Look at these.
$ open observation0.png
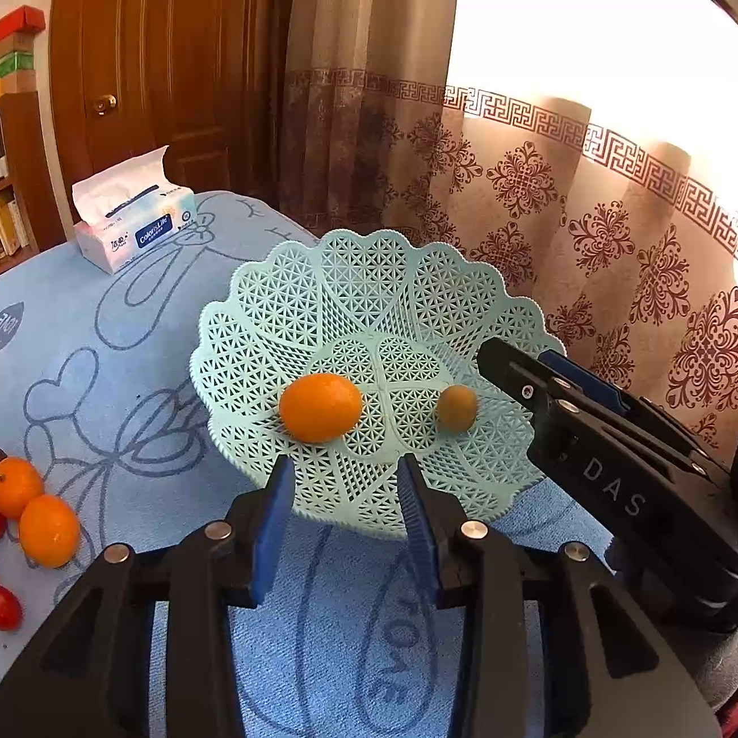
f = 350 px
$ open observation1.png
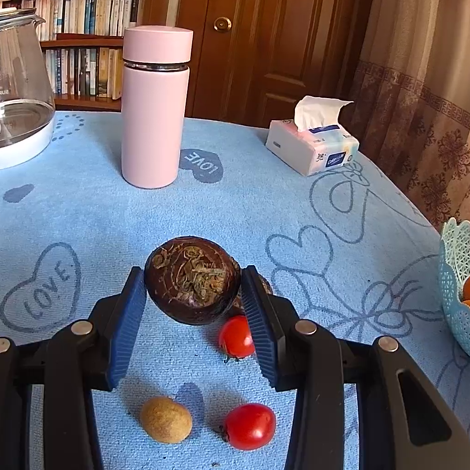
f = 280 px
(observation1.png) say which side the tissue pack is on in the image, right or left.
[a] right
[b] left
a
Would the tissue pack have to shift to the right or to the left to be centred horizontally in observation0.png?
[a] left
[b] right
b
